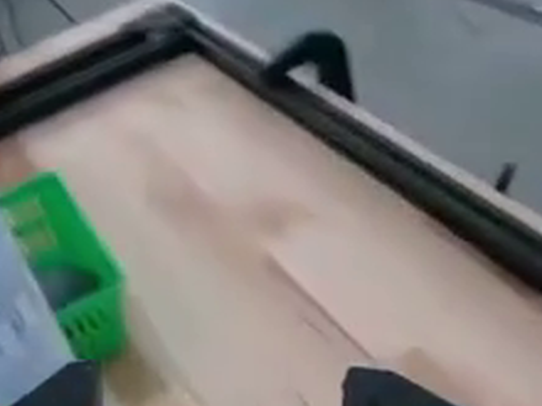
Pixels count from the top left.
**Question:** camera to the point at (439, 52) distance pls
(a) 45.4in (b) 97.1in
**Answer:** b

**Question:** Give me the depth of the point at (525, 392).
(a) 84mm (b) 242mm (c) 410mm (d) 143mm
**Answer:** c

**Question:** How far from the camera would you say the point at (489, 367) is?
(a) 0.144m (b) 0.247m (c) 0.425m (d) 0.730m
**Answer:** c

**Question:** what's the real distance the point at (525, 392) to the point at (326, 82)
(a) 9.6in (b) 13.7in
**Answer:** b

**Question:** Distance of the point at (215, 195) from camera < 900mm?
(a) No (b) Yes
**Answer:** b

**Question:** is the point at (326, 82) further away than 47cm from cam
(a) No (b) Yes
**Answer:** b

